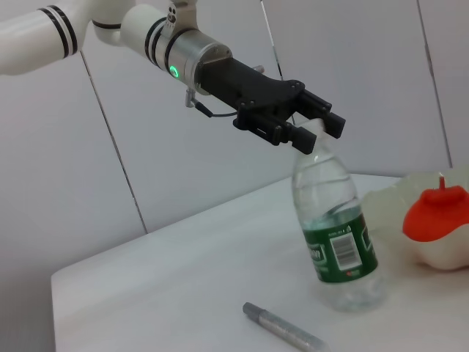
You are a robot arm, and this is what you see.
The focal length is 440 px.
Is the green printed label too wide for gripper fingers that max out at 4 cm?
yes

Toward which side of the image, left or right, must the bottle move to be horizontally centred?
left

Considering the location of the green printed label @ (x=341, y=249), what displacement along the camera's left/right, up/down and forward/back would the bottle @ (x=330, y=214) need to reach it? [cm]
right: 1.0 cm, down: 3.2 cm, forward: 0.2 cm

